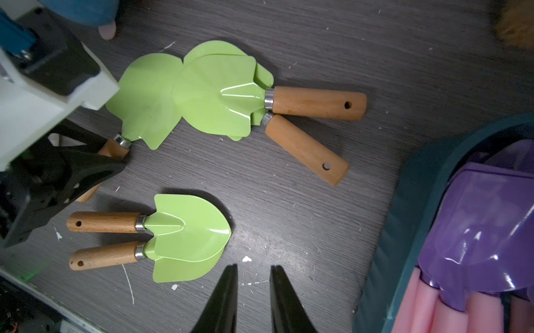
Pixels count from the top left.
<question>Does nudging the shovel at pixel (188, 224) toward the left edge of the picture mean closing in on the wooden handle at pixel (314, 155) sideways?</question>
<answer>no</answer>
<question>If the wooden handle and the shovel traded places in a tray, with the shovel moving to where the wooden handle is, which way in the image would the shovel move, left or right?</question>
<answer>right</answer>
<question>Trimming the picture strip by strip from its bottom, does the shovel survive longer than the wooden handle?</question>
<answer>no</answer>
<question>A caption banner slides in from one edge of the photo. From which edge, bottom or top, must it come to cover the wooden handle before the shovel?</question>
<answer>top</answer>
